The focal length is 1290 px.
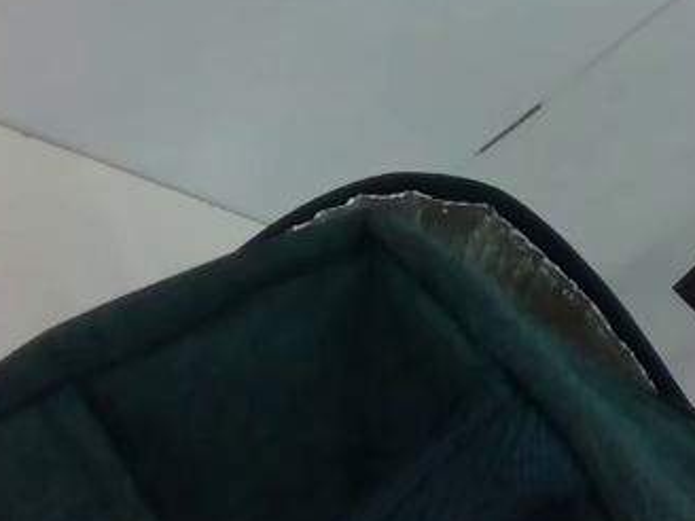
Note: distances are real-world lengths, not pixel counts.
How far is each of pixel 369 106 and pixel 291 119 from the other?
0.04 metres

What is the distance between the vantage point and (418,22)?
590mm

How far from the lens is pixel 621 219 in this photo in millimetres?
888

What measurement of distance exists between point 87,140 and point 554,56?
250 millimetres

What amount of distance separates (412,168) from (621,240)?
0.27 meters

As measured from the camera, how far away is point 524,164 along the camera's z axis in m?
0.75

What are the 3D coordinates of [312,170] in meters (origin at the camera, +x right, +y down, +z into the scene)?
(-0.018, -0.046, 0.659)

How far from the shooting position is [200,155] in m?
0.60

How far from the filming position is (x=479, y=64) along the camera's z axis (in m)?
0.64

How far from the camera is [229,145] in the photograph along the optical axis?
23.93 inches

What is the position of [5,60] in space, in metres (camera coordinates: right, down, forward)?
(-0.130, -0.077, 0.497)

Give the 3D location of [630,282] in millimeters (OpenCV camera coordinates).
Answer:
(219, 17, 997)

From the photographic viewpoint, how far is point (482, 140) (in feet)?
2.33

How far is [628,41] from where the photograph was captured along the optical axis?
68.9 centimetres

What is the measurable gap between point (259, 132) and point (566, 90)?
19.1cm

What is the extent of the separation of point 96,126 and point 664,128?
392mm

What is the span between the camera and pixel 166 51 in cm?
53.2
